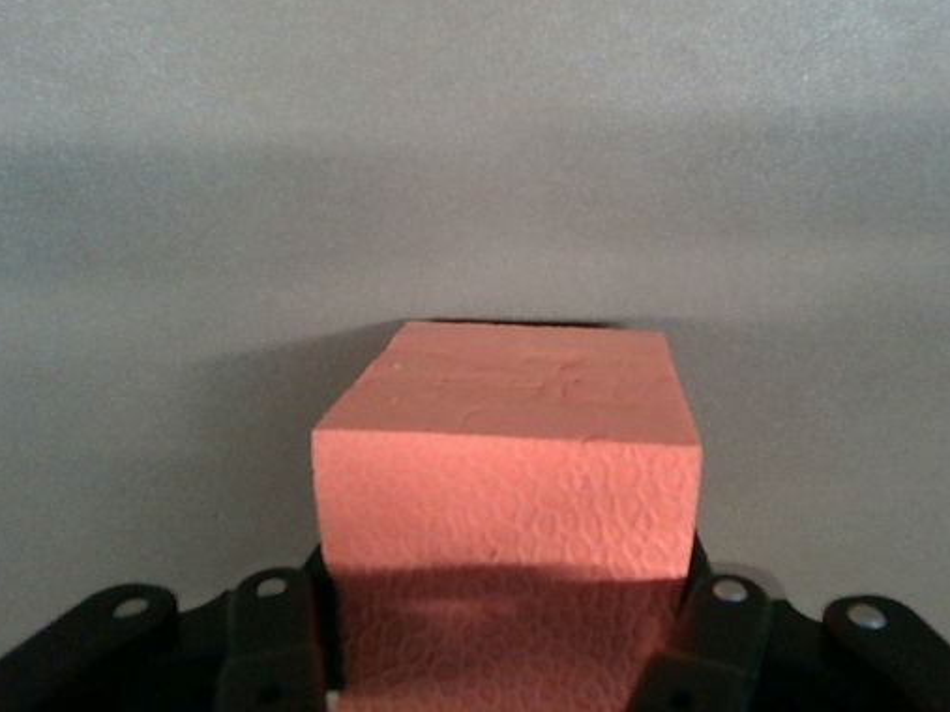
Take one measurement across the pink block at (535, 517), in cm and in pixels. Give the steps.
Actual size ≈ 5.8 cm
Opposite edges: (319, 517), (694, 517)
Size in the image = 694 − 319 = 375 px
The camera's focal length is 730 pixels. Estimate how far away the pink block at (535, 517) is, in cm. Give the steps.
Distance from the camera = focal length × actual size ÷ size in the image = 730 × 5.8 ÷ 375 = 11.3 cm
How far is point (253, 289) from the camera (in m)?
0.17
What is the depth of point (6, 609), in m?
0.18
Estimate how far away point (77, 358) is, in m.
0.17
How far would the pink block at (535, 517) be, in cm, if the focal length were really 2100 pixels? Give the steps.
Distance from the camera = focal length × actual size ÷ size in the image = 2100 × 5.8 ÷ 375 = 32.5 cm
